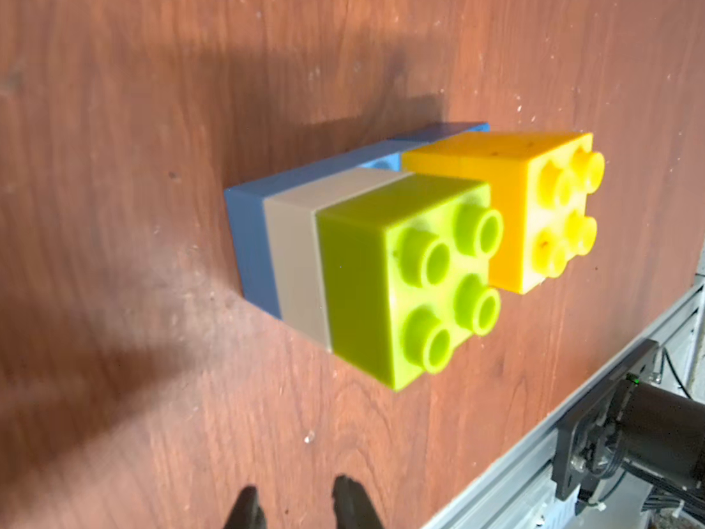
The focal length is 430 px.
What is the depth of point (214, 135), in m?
0.107
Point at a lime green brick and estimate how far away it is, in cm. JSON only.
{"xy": [410, 240], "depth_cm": 8.0}
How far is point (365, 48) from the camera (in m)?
0.131
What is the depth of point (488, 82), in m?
0.171
